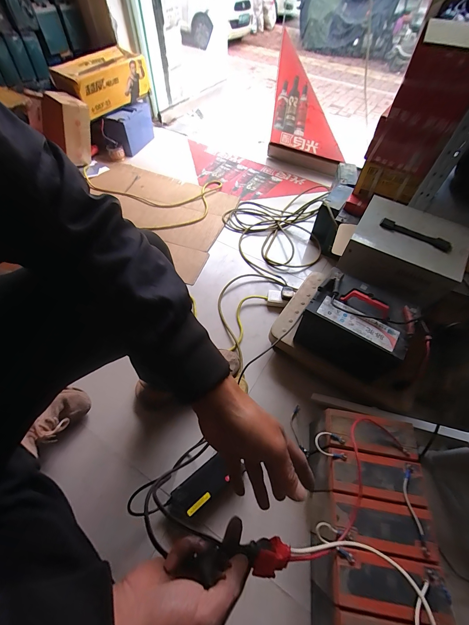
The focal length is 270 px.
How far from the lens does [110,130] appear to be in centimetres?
128.9

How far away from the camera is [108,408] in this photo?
734 millimetres

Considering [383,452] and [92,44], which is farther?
[92,44]

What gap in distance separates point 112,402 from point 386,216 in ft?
2.927

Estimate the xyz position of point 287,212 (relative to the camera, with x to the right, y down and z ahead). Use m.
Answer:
(0.241, -0.456, 1.213)

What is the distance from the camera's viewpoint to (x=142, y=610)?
0.234 m

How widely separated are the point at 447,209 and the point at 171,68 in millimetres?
1677

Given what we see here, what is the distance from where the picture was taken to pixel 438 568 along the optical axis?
0.444 meters

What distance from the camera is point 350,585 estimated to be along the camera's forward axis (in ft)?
1.423

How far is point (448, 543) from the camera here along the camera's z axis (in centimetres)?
57.9

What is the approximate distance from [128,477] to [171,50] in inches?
81.58

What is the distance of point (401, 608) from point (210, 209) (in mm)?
1241

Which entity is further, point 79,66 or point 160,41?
point 160,41

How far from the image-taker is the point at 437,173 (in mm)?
747

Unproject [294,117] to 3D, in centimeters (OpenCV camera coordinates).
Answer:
(27.6, -90.4, 123.7)

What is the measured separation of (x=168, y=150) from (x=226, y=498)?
1.636m

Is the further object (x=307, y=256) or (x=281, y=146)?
(x=281, y=146)

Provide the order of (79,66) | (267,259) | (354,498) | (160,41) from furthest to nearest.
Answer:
(160,41) > (79,66) > (267,259) > (354,498)

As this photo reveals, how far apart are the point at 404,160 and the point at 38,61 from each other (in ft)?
5.184

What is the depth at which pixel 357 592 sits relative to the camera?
0.428m

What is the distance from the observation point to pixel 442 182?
754mm

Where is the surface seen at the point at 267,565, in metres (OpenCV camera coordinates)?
(0.038, 0.292, 0.308)

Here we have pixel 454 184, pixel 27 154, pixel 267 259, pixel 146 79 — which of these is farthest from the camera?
pixel 146 79
